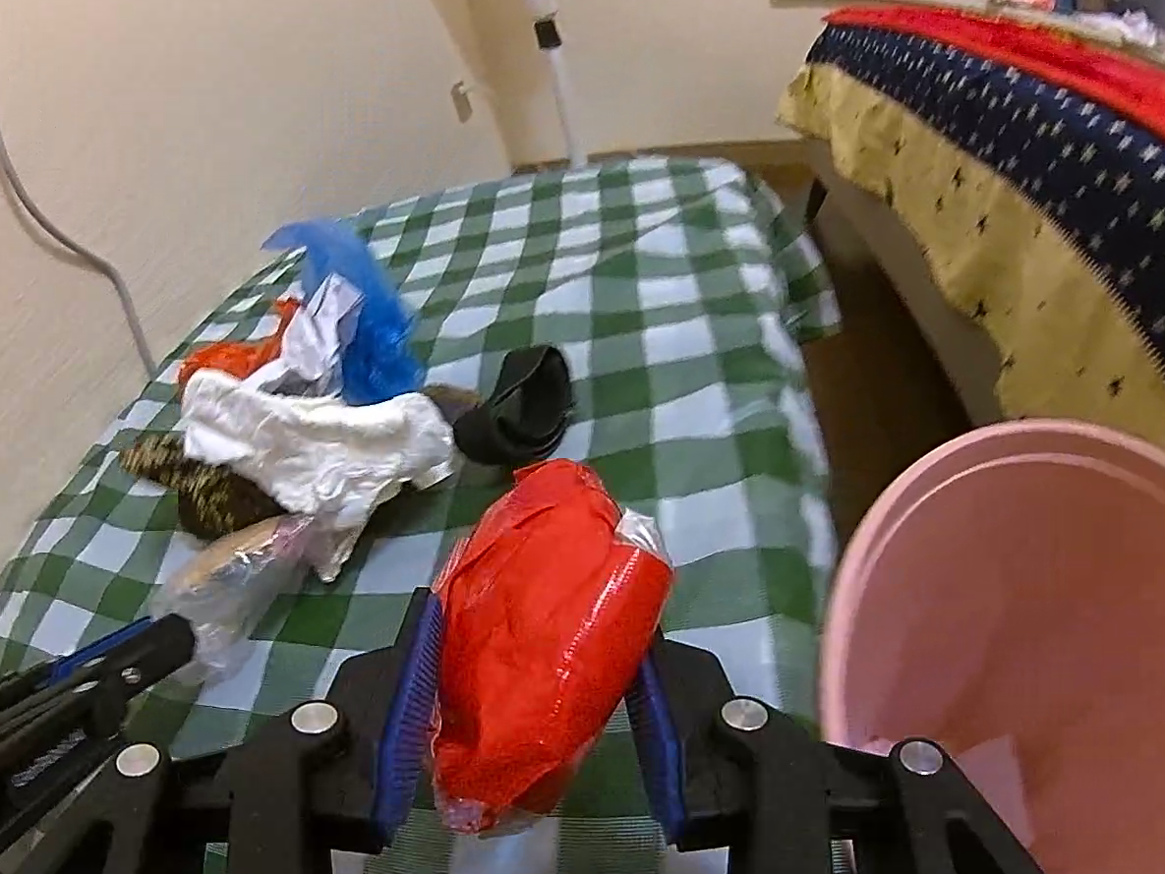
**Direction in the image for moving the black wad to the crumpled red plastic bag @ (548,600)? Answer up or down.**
down

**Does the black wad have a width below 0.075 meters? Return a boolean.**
true

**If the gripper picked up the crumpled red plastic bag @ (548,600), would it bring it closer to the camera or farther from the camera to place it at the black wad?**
farther

